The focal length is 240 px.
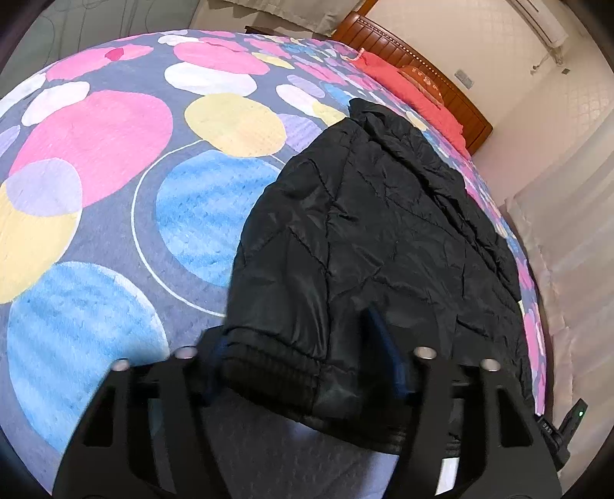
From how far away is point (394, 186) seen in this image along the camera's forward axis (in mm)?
244

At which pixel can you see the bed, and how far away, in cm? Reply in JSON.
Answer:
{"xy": [115, 192], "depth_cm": 10.6}

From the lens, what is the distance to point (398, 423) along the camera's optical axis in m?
0.092

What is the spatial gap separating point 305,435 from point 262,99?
316 mm

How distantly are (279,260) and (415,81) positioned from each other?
154.3cm

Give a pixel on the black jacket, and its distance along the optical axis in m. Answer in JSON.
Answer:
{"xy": [384, 238], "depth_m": 0.187}

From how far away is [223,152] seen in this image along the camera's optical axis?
0.166 meters

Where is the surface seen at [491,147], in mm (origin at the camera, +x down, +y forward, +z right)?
(-777, 1301, 1428)

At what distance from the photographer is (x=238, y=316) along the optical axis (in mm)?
103

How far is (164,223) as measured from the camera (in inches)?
4.56

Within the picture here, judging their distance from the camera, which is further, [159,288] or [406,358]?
[159,288]

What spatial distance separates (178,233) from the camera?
0.118 meters

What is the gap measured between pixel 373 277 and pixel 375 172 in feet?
0.432

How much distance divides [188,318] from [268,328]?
39mm

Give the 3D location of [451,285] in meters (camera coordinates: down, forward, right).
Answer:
(0.037, 0.202, 0.143)

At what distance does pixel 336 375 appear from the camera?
10.5 centimetres

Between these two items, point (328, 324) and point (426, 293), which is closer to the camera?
point (328, 324)

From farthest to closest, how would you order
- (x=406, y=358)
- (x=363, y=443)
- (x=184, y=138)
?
(x=184, y=138), (x=363, y=443), (x=406, y=358)

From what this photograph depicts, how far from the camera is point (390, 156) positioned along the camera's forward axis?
272 mm
